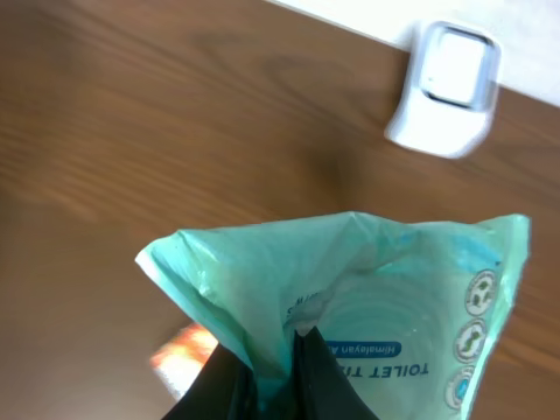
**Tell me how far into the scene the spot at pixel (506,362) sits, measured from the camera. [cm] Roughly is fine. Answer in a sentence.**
The camera depth at the spot at pixel (506,362) is 39 cm.

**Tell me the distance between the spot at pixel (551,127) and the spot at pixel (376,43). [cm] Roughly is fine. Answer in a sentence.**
The distance from the spot at pixel (551,127) to the spot at pixel (376,43) is 25 cm.

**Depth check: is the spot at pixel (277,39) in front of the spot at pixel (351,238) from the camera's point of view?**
No.

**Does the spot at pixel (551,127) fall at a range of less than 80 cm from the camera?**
Yes.

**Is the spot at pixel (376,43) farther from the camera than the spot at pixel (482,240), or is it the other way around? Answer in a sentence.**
Depth comparison of the spot at pixel (376,43) and the spot at pixel (482,240): the farther is the spot at pixel (376,43).

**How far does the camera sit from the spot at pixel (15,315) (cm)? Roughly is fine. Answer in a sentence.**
From where the picture was taken, the spot at pixel (15,315) is about 32 cm away.

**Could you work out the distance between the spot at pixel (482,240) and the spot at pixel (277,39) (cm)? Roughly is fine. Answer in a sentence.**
The estimated distance from the spot at pixel (277,39) to the spot at pixel (482,240) is 43 cm.

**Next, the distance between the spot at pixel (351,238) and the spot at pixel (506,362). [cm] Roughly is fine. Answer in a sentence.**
A string stretched from the spot at pixel (351,238) to the spot at pixel (506,362) would measure 40 cm.

